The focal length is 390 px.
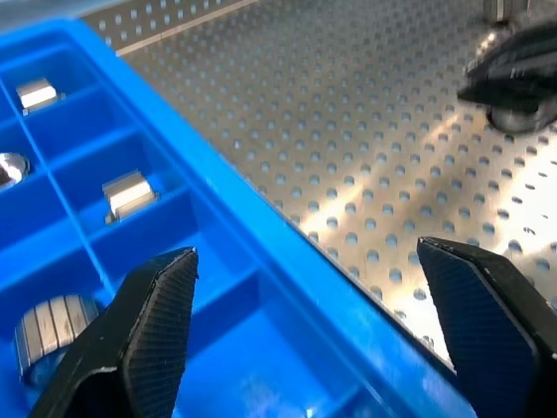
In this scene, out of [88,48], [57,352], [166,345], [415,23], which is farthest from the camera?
[415,23]

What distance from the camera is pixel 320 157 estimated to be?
0.261 metres

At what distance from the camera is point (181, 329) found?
0.089 metres

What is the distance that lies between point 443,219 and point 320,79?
0.500 feet

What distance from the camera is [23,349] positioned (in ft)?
0.486

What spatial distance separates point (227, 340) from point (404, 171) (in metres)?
0.153

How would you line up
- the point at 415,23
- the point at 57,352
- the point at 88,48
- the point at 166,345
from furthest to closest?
the point at 415,23, the point at 88,48, the point at 57,352, the point at 166,345

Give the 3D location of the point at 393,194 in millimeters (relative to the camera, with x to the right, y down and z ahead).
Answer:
(70, -9, 240)

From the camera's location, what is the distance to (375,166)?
25.5 cm

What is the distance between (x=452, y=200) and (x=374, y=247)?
6.1 cm

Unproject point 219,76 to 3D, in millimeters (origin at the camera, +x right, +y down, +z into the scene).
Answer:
(-49, -110, 322)

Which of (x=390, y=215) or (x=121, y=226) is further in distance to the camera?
(x=390, y=215)

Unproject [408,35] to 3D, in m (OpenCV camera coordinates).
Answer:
(0.116, -0.156, 0.348)

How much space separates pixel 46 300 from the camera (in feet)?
0.557

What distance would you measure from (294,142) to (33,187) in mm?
159

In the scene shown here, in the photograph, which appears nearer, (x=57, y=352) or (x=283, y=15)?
(x=57, y=352)

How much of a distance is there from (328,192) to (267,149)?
53mm

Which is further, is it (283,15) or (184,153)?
(283,15)

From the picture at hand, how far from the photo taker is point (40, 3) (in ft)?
1.335

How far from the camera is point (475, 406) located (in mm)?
80

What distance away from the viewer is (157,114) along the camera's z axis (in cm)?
18.1

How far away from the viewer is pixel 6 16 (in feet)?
1.298

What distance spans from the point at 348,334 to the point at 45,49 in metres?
0.264
